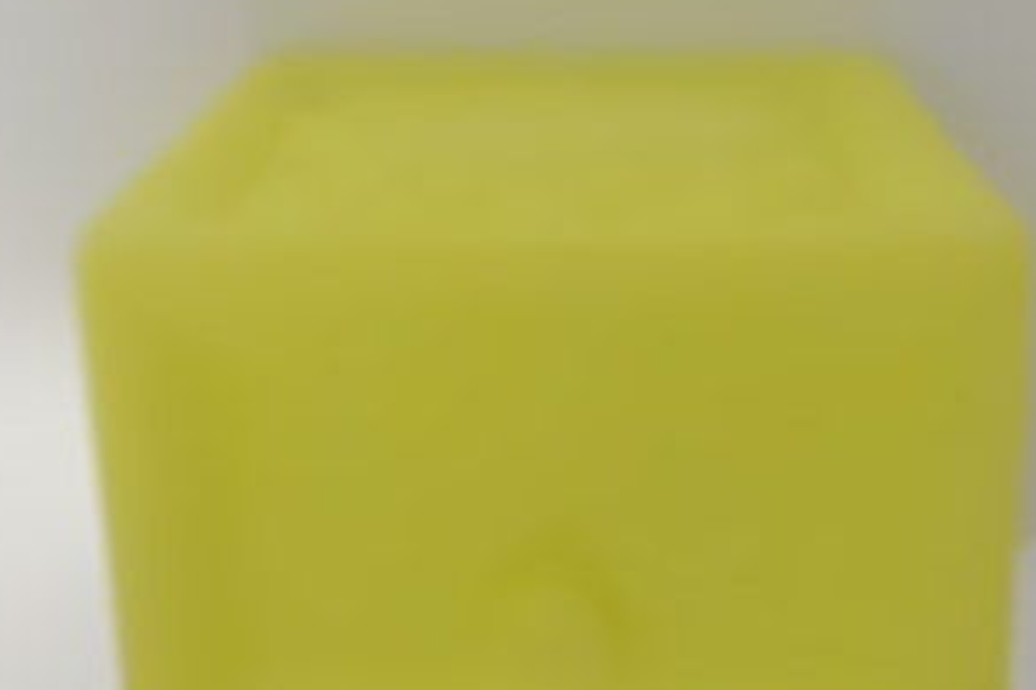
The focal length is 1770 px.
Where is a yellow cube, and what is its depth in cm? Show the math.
Pixel: (558, 404)
Edge pixels: (112, 548), (1011, 541)
Size in the image = √((1011 − 112)² + (548 − 541)²) = 899 px
True size ≈ 5.2 cm
Distance from the camera = focal length × true size ÷ size in the image = 1770 × 5.2 ÷ 899 = 10.2 cm
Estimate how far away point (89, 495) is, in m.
0.156
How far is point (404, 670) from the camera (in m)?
0.103
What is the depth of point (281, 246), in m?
0.094
